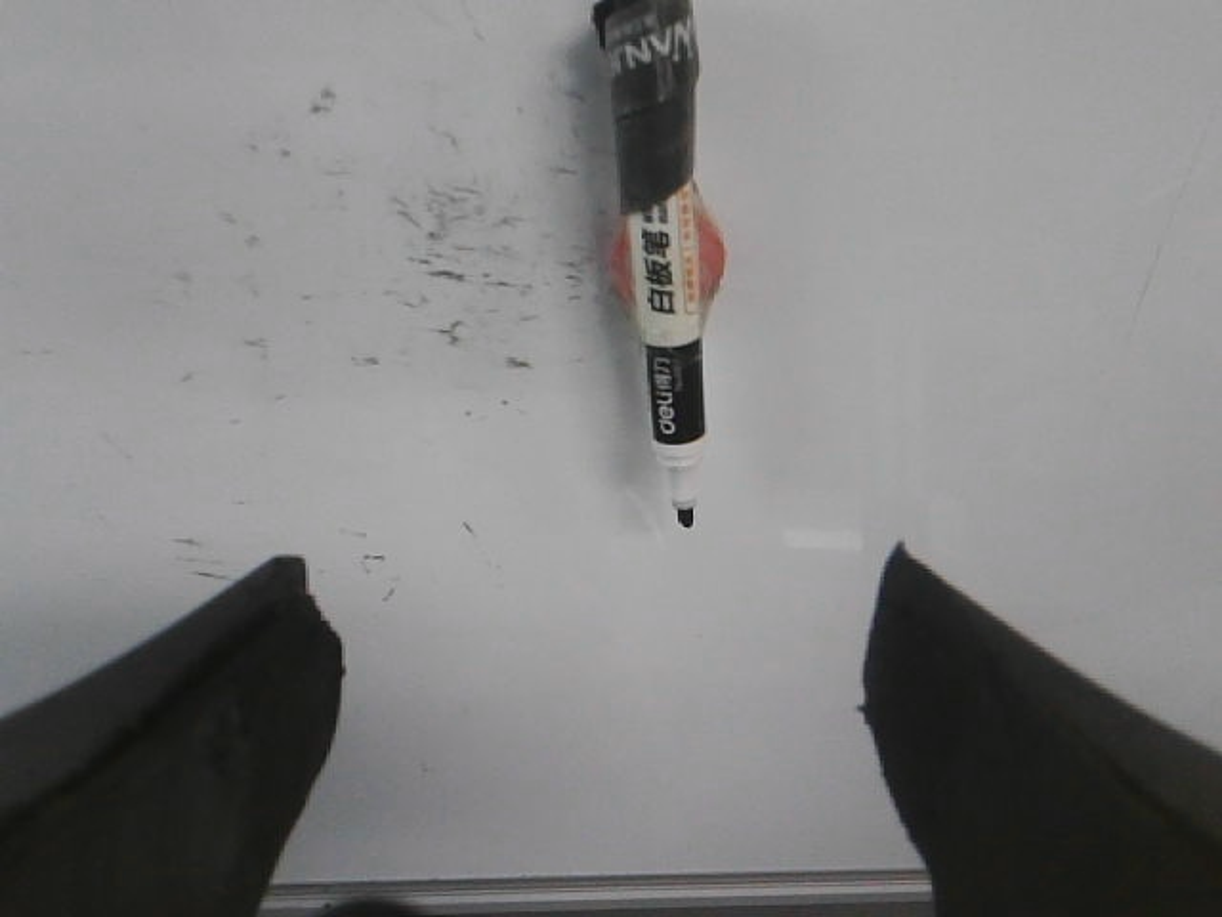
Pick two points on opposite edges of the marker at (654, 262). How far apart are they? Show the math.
Actual size ≈ 2.7 cm
Edge pixels: (611, 266), (721, 258)
Apparent size = √((721 - 611)² + (266 - 258)²) = 110 px
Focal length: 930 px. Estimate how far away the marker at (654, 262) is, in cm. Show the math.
Distance = focal length · actual size / apparent size = 930 · 2.7 / 110 = 22.8 cm
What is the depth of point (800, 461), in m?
0.278
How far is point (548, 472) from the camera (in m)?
0.273
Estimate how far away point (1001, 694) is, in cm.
8.5
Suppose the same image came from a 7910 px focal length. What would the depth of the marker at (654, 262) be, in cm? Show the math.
Distance = focal length · actual size / apparent size = 7910 · 2.7 / 110 = 194.2 cm
